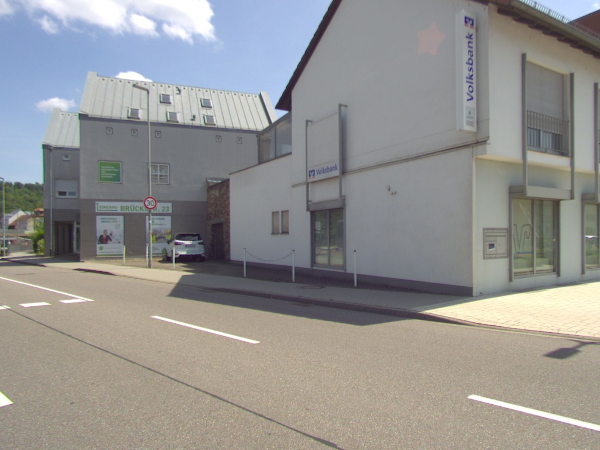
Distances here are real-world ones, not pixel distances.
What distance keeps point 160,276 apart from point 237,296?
660cm

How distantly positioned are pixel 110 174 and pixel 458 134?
907 inches

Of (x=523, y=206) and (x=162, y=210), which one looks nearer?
(x=523, y=206)

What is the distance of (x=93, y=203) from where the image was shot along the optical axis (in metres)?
26.7

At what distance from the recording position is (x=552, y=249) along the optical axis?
11.1 metres

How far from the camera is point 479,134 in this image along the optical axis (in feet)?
30.2

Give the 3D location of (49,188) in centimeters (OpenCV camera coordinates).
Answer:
(-1968, -277, 3539)

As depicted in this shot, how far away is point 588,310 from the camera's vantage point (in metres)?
7.64

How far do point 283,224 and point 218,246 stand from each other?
34.7 feet

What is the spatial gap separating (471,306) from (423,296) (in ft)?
5.70

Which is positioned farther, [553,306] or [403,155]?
[403,155]

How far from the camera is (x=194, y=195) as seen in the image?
2853 centimetres

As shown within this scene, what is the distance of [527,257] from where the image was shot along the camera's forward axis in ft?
36.1

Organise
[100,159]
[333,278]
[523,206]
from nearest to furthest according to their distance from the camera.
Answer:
[523,206], [333,278], [100,159]

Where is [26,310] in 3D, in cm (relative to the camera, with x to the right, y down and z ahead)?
(-560, 171, 921)

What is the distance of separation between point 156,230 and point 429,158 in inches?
839

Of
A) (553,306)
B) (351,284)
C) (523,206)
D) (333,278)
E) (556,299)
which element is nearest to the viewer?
(553,306)

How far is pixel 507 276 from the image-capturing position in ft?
32.1

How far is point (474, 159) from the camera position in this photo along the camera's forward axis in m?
9.27

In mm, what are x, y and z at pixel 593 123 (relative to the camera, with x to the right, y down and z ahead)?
(7991, -2683, 11323)

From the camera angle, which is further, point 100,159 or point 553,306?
point 100,159

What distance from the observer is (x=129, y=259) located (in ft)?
89.3

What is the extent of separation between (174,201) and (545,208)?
22329 mm
